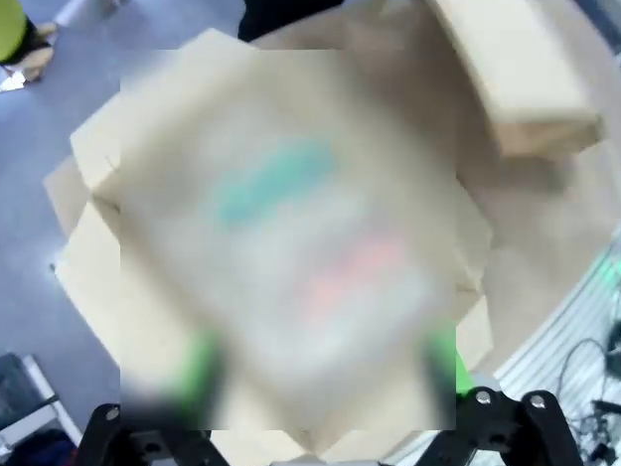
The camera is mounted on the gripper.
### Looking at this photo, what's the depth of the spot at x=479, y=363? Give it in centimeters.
Looks like 45.7 centimeters.

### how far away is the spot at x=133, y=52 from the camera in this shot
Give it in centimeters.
Its depth is about 135.8 centimeters.

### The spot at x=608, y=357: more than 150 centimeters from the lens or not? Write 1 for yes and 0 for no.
0

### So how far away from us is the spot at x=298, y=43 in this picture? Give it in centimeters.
Somewhere near 48.5 centimeters.

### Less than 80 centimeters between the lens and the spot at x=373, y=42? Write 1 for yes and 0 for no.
1

